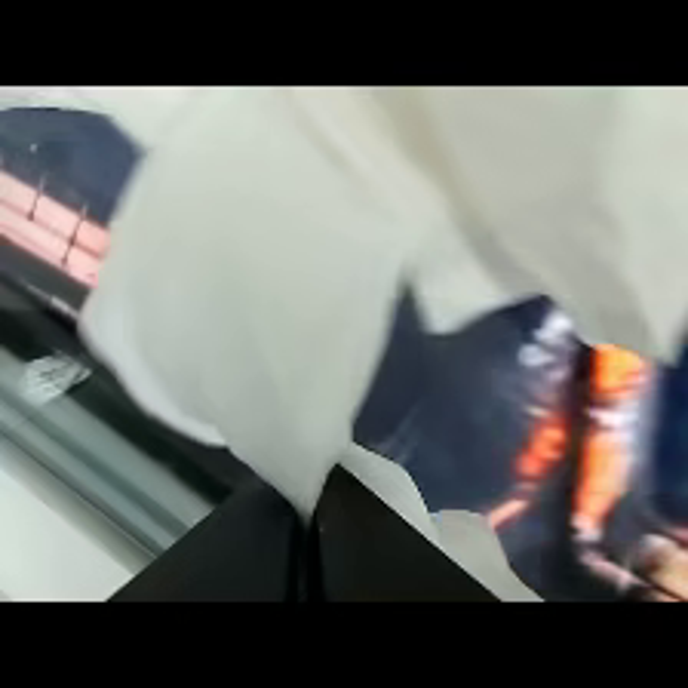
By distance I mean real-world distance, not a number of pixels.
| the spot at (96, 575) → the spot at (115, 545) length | 2.0cm |
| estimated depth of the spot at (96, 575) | 31.2cm |
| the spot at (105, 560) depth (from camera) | 30.7cm |
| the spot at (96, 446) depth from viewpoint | 29.4cm |
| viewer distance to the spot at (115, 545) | 30.4cm |
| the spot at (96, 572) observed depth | 31.1cm |
